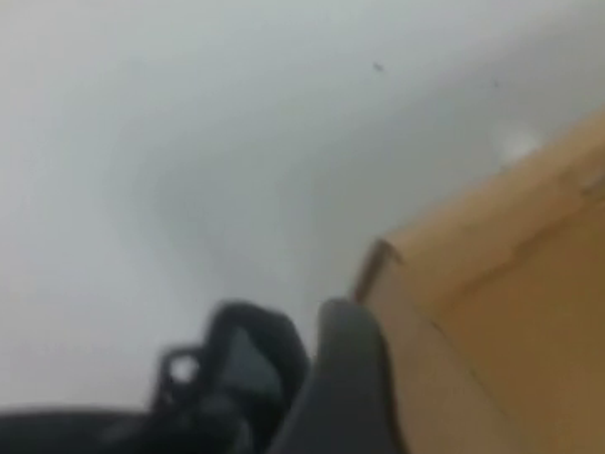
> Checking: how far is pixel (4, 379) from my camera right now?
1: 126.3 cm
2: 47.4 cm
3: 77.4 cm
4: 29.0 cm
2
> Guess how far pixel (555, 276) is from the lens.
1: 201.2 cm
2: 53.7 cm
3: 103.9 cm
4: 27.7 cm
2
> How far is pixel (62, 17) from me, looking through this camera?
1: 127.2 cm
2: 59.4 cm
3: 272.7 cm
2
